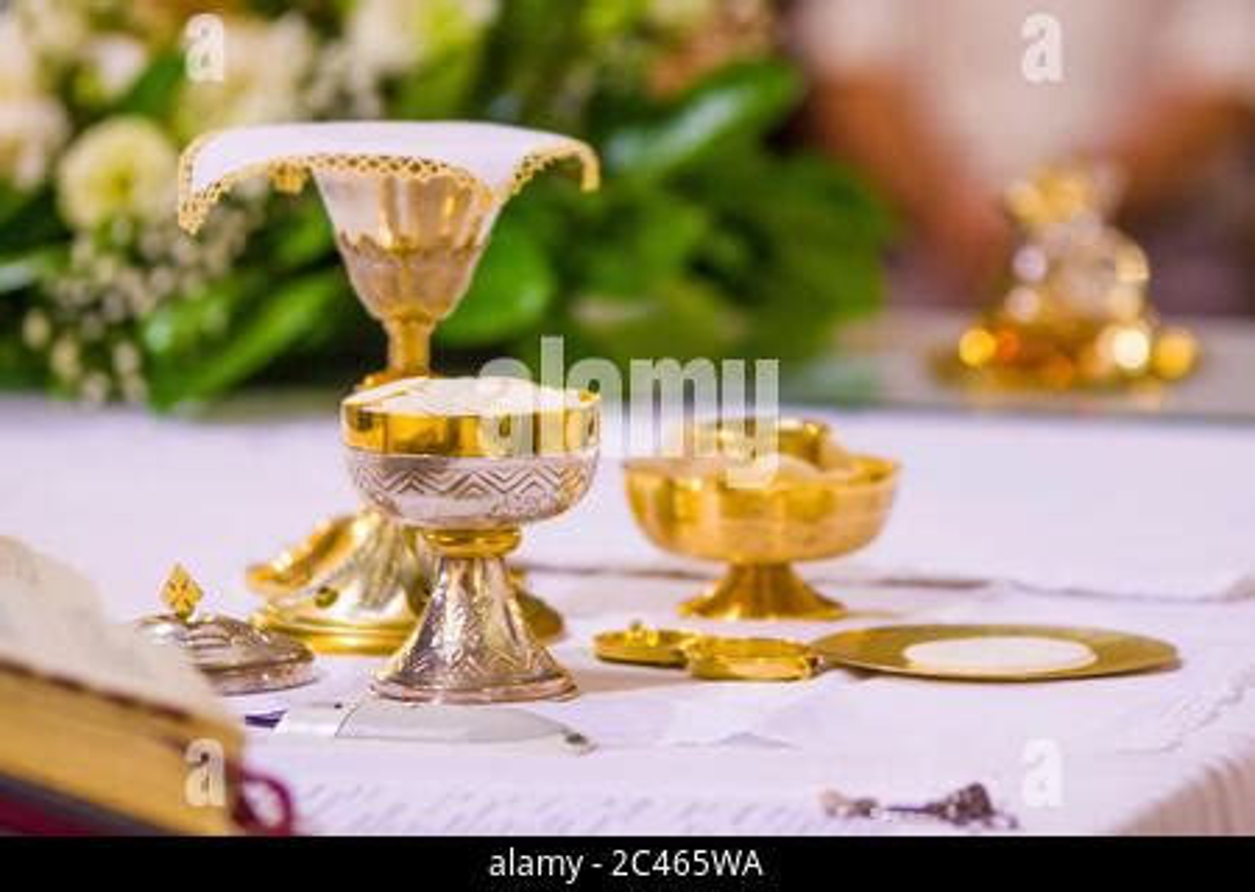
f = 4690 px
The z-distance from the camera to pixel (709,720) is 6 feet.
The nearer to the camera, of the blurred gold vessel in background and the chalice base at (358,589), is the chalice base.
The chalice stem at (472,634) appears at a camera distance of 6 feet.
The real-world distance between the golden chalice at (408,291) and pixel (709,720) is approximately 1 foot.
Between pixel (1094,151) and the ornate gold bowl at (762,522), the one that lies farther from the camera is pixel (1094,151).
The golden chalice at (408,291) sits 7 feet from the camera.
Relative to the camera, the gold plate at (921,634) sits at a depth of 6 feet.
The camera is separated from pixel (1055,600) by 7 feet.
